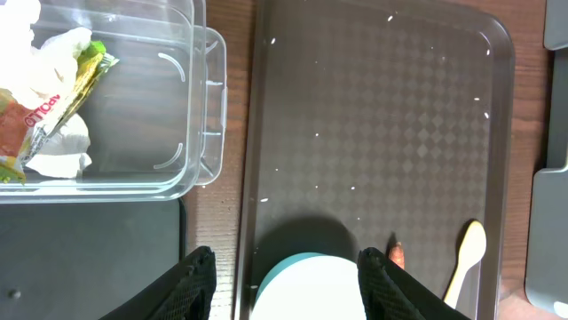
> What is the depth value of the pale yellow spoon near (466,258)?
330 millimetres
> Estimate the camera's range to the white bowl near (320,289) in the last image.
247 millimetres
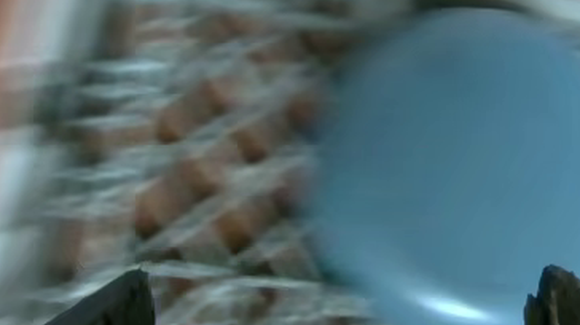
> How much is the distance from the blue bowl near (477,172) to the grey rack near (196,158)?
168 millimetres
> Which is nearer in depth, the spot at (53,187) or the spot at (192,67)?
The spot at (53,187)
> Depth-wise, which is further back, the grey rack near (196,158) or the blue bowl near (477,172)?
The grey rack
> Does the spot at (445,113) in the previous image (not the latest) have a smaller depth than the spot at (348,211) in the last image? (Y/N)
N
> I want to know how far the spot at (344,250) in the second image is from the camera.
268 millimetres
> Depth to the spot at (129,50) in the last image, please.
324 millimetres
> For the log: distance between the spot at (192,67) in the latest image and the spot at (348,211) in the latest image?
141 millimetres
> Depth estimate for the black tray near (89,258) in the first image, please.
243 millimetres
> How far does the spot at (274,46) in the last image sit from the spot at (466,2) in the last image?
136 millimetres
